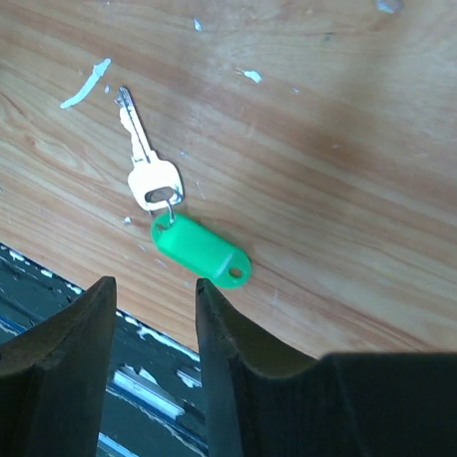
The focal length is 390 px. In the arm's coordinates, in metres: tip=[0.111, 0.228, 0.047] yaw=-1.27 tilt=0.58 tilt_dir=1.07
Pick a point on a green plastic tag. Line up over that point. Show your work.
Green plastic tag: at (185, 239)
Spot straight below the gripper: (186, 251)
Error right in the picture ≈ -0.001 m
Error up in the picture ≈ 0.006 m
Picture right, in the arm's axes = (cos(yaw), sin(yaw)) = (cos(-1.27), sin(-1.27)) = (0.296, -0.955)
Picture up, in the arm's axes = (-sin(yaw), cos(yaw)) = (0.955, 0.296)
Move = error right * picture right + error up * picture up = -0.001 * (0.296, -0.955) + 0.006 * (0.955, 0.296) = (0.005, 0.003) m
New position = tip + move = (0.111, 0.228) + (0.005, 0.003) = (0.116, 0.231) m
Distance to move = sqrt(0.005^2 + 0.003^2) = 0.006 m
Lined up before moving (within 0.02 m)? 0.006 < 0.02, so yes
